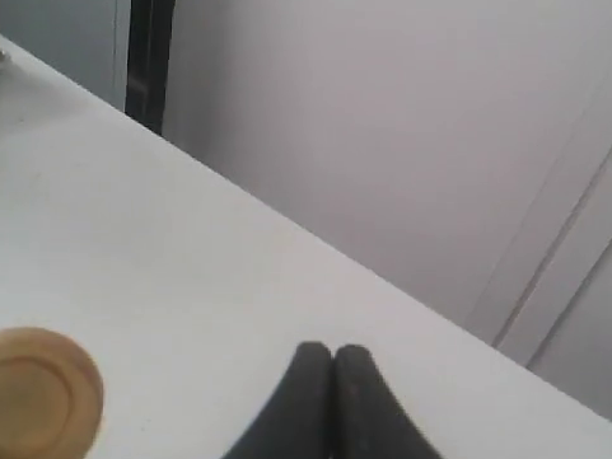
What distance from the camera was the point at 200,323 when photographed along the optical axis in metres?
0.515

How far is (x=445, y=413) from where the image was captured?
1.631ft

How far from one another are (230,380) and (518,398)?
243 mm

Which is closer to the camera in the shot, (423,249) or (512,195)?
(512,195)

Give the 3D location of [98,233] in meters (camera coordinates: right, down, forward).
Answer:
(-0.185, 0.003, 0.570)

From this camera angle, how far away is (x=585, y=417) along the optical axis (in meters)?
0.526

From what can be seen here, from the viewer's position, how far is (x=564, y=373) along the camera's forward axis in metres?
1.063

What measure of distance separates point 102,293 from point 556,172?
690mm

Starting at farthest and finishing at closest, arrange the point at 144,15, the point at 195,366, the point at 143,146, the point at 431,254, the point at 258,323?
the point at 144,15
the point at 431,254
the point at 143,146
the point at 258,323
the point at 195,366

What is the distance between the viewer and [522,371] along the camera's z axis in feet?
1.816

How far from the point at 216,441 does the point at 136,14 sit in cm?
99.4

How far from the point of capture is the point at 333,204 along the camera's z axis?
120.1 centimetres

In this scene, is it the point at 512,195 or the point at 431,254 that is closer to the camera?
the point at 512,195

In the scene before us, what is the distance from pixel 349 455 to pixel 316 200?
1143 millimetres

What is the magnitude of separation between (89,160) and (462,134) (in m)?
0.581

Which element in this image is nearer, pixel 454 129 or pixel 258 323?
pixel 258 323

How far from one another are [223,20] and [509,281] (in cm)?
69.9

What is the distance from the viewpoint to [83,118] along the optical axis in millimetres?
712

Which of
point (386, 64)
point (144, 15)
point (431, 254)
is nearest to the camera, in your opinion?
point (386, 64)

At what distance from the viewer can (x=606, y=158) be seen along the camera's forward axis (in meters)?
0.880

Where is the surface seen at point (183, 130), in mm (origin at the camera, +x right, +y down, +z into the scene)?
(-263, -214, 1367)

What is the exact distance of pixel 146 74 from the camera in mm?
1273

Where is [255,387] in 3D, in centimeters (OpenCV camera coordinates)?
(-3.8, 12.0, 47.8)
